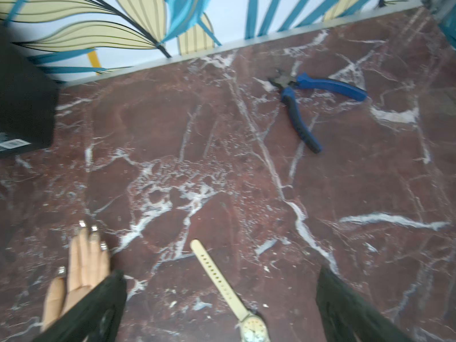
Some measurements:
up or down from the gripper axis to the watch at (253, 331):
down
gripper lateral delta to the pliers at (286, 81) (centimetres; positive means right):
11
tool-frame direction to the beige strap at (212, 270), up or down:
down
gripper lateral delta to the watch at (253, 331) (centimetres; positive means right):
4
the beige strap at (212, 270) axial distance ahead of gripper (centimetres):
12
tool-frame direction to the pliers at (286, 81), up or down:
up
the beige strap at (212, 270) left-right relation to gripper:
left
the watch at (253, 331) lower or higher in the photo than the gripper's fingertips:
lower
